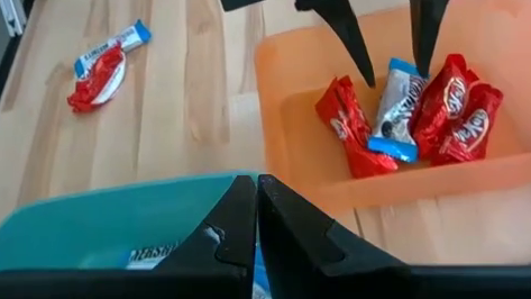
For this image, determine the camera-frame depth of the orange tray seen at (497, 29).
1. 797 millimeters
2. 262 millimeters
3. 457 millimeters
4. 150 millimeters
2.
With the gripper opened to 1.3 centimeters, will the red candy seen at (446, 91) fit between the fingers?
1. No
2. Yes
1.
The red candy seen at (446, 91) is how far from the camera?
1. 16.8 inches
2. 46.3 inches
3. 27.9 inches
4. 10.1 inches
4.
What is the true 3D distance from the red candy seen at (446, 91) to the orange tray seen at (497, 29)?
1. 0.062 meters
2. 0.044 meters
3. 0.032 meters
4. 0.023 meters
1.
